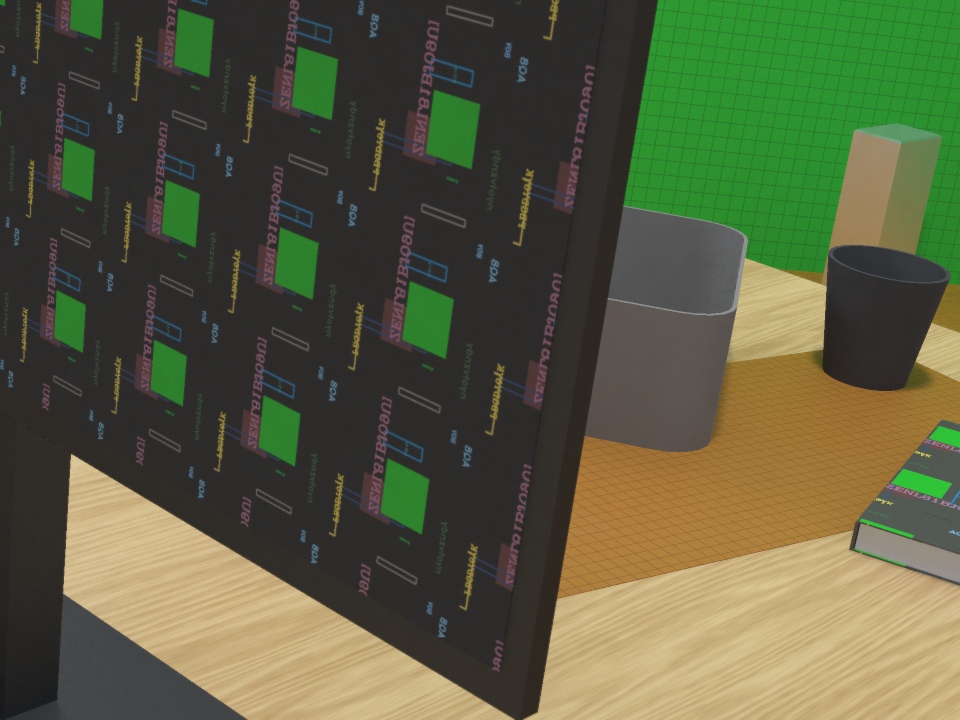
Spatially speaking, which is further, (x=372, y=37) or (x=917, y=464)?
(x=917, y=464)

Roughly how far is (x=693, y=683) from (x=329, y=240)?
382mm

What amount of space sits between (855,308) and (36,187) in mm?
735

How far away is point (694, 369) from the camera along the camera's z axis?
1026 millimetres

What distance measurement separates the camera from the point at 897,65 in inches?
141.24

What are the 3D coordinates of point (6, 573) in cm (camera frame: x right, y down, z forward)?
(-18.0, 8.1, 64.6)

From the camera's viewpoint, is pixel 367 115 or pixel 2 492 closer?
pixel 367 115

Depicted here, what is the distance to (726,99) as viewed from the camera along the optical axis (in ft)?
11.676

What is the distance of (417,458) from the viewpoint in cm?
47.2

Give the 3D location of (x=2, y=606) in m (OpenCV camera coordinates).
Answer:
(-0.183, 0.095, 0.652)

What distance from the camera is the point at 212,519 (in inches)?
21.23

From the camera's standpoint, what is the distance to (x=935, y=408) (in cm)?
118.4

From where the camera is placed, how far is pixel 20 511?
2.093 feet

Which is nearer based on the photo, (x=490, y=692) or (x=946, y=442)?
(x=490, y=692)

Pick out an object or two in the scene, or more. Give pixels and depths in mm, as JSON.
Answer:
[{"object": "cup", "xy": [878, 314], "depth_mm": 1175}]

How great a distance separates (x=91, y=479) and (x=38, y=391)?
31.7 centimetres

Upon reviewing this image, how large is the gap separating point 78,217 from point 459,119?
0.174 metres

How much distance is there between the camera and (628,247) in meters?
1.242
